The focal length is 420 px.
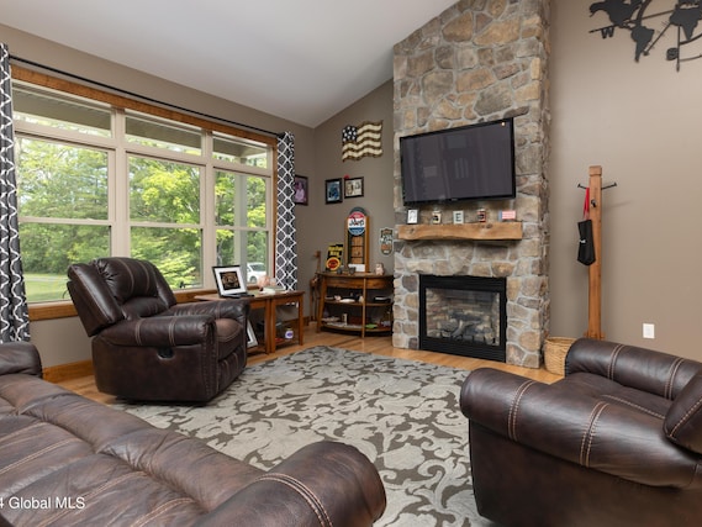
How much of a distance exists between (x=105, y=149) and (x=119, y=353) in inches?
79.9

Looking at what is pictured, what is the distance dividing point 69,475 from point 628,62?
461cm

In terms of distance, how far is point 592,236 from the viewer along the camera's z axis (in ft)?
11.5

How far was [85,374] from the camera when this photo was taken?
11.7ft

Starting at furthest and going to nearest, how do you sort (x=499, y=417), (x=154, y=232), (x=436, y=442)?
(x=154, y=232) → (x=436, y=442) → (x=499, y=417)

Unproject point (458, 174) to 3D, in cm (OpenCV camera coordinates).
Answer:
(103, -85, 402)

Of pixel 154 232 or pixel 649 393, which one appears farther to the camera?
pixel 154 232

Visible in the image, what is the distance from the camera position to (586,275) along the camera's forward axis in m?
3.86

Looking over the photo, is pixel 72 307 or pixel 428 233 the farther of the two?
pixel 428 233

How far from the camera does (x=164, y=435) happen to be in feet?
4.25

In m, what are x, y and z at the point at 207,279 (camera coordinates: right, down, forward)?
(-1.56, 0.17, 4.62)

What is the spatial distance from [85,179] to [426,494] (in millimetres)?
3665

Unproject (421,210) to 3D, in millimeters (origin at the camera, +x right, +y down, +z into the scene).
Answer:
(735, -554, 4377)

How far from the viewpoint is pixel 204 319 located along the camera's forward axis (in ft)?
8.85

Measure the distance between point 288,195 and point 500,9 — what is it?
9.71ft

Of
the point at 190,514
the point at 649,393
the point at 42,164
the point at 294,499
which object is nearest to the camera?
the point at 294,499

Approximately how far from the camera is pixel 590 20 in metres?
3.77

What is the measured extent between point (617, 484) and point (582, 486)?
9 centimetres

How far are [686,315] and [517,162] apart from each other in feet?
6.11

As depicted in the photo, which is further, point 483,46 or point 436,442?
point 483,46

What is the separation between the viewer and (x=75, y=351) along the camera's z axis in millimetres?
3534

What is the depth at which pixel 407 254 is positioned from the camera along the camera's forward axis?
4.48m

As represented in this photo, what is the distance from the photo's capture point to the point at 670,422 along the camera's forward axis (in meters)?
1.03
